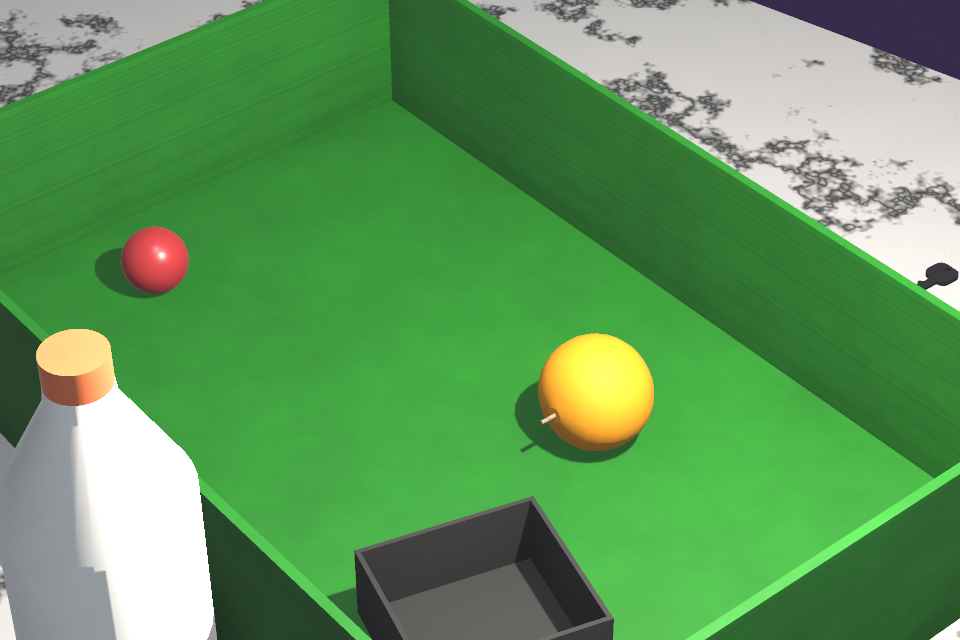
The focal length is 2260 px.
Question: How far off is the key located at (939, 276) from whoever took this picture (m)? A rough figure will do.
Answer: 1.4

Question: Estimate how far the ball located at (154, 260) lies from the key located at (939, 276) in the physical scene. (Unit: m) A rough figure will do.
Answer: 0.5

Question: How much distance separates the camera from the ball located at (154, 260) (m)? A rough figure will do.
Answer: 1.4

